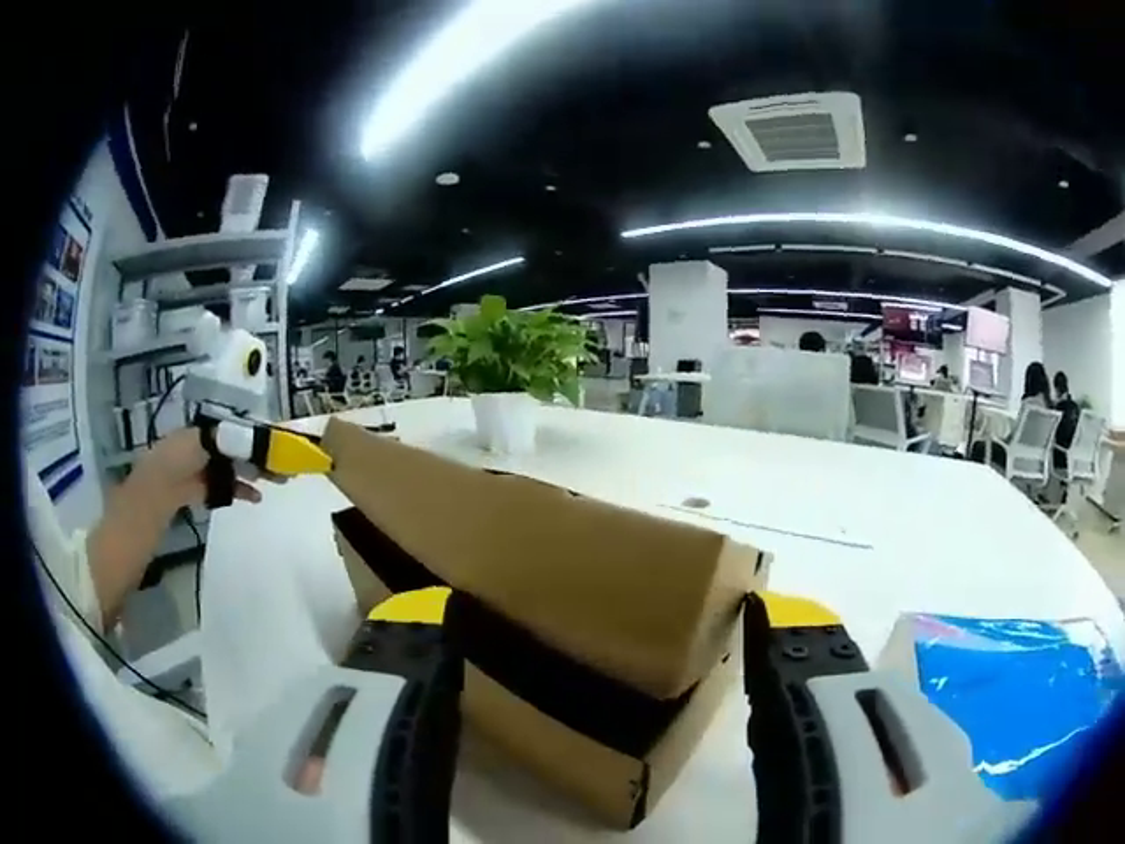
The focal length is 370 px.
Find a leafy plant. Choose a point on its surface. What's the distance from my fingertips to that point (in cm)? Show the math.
Where the fingertips would meet: at (623, 579), depth ≈ 12.8 cm
Leafy plant: at (501, 350), depth ≈ 71.0 cm
Ahead = object depth − fingertip depth = 71.0 − 12.8 = 58.2 cm
Right of the fingertips ≈ -19.1 cm
Down from the fingertips ≈ -21.0 cm
Total distance = √(ahead² + right² + down²) = √(58.2² + (-19.1)² + (-21.0)²) = 64.8 cm
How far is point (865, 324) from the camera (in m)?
4.29
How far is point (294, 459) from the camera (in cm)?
17.2
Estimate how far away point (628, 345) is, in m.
5.71
